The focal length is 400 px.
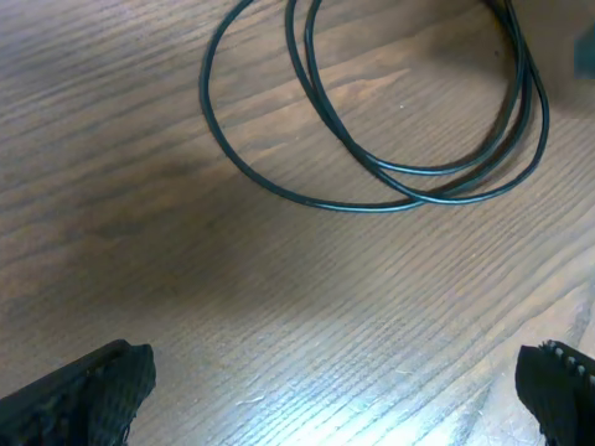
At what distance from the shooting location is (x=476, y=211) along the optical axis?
0.243 meters

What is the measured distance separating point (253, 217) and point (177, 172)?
1.86 inches

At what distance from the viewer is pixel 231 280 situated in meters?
0.214

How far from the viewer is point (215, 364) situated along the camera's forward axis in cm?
20.3

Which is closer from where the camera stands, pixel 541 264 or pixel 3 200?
pixel 3 200

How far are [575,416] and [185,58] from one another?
248 mm

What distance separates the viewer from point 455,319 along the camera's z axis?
22.4 centimetres

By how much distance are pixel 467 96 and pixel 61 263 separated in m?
0.260

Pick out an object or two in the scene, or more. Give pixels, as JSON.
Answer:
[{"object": "cable", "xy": [348, 207]}]

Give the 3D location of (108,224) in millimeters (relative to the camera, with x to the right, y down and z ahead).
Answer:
(-95, 1, 214)

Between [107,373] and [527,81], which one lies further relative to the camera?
[527,81]

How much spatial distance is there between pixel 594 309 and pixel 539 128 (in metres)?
0.127

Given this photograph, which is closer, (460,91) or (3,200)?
(3,200)

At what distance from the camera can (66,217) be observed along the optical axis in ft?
0.696

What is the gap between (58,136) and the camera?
0.729 ft

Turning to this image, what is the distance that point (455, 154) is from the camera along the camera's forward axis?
25.2cm

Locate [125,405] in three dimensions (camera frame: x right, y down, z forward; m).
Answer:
(-0.038, 0.041, 0.094)

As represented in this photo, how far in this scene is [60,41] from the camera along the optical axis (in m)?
0.236
